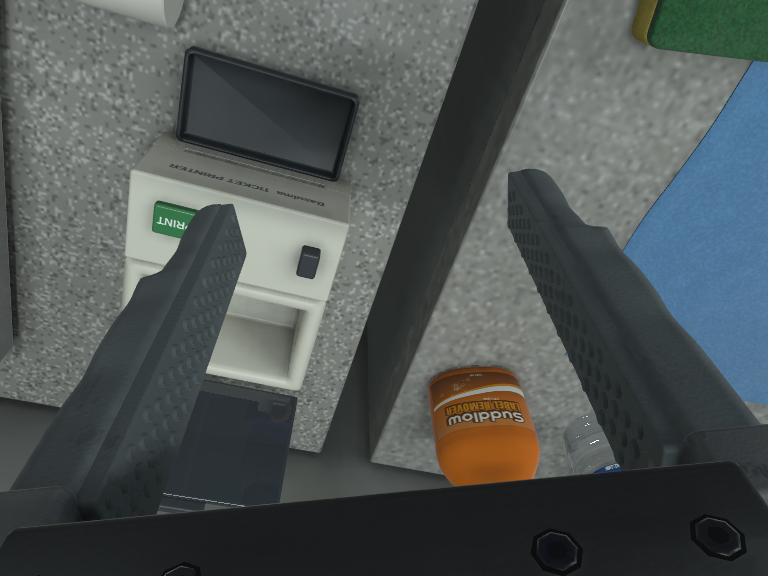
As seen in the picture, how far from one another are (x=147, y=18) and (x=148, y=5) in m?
0.01

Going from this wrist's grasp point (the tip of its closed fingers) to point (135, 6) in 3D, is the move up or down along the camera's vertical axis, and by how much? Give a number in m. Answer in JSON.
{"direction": "up", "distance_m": 0.129}

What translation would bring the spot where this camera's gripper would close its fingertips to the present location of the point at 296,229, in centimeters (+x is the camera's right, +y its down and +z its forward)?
(-5.0, -1.4, 18.7)

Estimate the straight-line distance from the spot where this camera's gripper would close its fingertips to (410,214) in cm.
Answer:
49.9

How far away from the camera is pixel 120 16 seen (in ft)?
1.16

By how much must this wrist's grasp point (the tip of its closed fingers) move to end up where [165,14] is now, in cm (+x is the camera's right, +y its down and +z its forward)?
(-11.6, -12.7, 14.8)

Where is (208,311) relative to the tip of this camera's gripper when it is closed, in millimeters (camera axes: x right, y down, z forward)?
(-37, 27, -35)

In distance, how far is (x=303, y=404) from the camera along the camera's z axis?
532mm

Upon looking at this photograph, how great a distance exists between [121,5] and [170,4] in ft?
0.08

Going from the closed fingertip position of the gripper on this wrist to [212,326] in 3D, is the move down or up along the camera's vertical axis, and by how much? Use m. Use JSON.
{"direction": "down", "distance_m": 0.030}

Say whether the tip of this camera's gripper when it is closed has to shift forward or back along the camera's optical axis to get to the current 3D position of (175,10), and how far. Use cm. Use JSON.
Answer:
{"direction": "forward", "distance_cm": 16.5}

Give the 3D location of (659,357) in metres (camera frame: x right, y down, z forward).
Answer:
(0.043, 0.011, 0.090)

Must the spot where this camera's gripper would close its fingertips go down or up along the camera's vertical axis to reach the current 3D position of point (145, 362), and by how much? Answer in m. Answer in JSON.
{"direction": "down", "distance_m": 0.035}

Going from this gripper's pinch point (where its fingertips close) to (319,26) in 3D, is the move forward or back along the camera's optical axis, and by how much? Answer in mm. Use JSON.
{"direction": "forward", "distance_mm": 192}

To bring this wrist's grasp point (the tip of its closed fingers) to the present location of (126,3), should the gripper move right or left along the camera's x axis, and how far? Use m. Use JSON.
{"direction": "left", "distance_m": 0.134}

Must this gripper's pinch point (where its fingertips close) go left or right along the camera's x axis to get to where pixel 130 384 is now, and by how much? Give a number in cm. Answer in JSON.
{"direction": "left", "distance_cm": 4.1}

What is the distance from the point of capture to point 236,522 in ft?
0.20

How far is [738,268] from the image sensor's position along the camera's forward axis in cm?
46.5

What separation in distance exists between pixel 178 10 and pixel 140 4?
1.34 inches

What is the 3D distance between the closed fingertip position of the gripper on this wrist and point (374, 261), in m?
0.28
